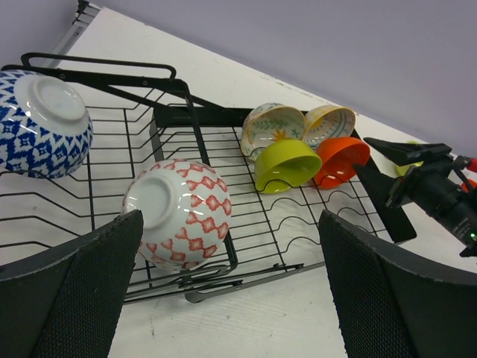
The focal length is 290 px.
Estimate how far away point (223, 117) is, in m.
0.500
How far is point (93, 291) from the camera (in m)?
0.105
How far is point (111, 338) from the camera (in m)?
0.118
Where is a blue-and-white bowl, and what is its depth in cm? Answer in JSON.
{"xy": [45, 121], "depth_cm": 25.4}
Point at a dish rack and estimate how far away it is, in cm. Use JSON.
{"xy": [165, 112], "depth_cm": 43.1}
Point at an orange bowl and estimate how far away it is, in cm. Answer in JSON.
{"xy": [338, 153], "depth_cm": 52.7}
